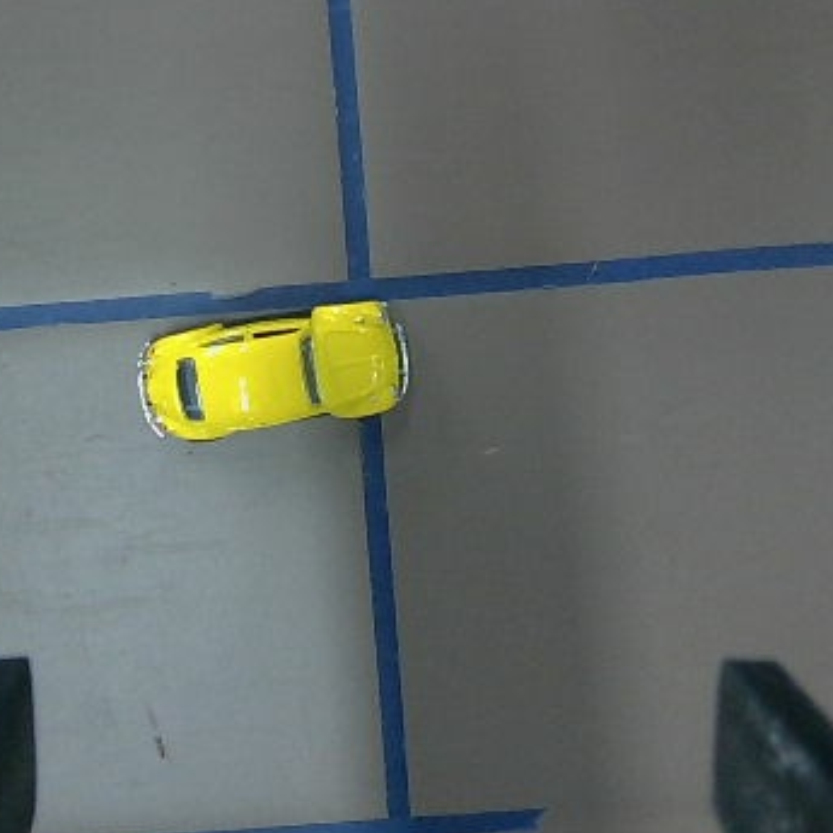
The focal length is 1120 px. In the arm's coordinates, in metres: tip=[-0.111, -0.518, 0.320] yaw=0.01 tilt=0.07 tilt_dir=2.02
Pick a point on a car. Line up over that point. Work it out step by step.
Car: pixel (274, 373)
Where the gripper would land: (331, 392)
Offset right in the image ≈ -0.023 m
Offset up in the image ≈ 0.009 m
Image right, in the arm's axes = (cos(yaw), sin(yaw)) = (cos(0.01), sin(0.01)) = (1.000, 0.010)
Image up, in the arm's axes = (-sin(yaw), cos(yaw)) = (-0.010, 1.000)
Move = offset right × image right + offset up × image up = -0.023 × (1.000, 0.010) + 0.009 × (-0.010, 1.000) = (-0.023, 0.009) m
Target = tip + move = (-0.111, -0.518) + (-0.023, 0.009) = (-0.134, -0.509) m
Distance to move = √((-0.023)² + 0.009²) = 0.025 m
Lined up to begin with (within 0.02 m)? 0.025 ≥ 0.02, so no
